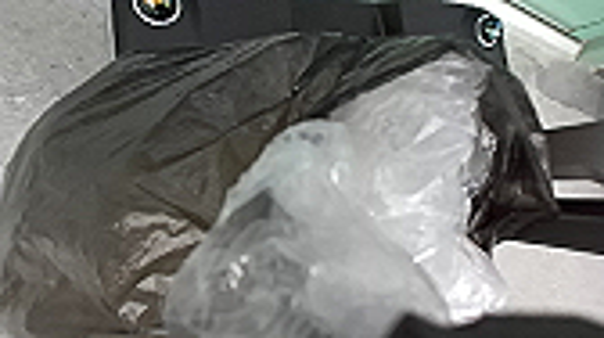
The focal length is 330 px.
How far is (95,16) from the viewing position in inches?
25.06

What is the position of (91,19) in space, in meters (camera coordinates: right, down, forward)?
(-0.410, -0.292, 0.636)

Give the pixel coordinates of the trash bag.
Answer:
[152,145]

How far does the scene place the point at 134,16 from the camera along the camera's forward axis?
0.42 meters

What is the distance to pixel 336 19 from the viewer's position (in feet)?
1.81

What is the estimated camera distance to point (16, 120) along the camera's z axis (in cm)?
58.4

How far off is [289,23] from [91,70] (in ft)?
1.35

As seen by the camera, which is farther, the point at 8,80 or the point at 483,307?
the point at 8,80

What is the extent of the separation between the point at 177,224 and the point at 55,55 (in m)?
0.68

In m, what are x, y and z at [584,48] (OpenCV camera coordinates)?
(0.976, -0.418, 1.126)

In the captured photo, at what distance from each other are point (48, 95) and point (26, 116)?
52mm

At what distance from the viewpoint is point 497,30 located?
610 millimetres

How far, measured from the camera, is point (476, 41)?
0.60 metres

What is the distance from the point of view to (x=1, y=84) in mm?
601

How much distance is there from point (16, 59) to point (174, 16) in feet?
1.34

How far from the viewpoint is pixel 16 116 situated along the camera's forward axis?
58.6 cm
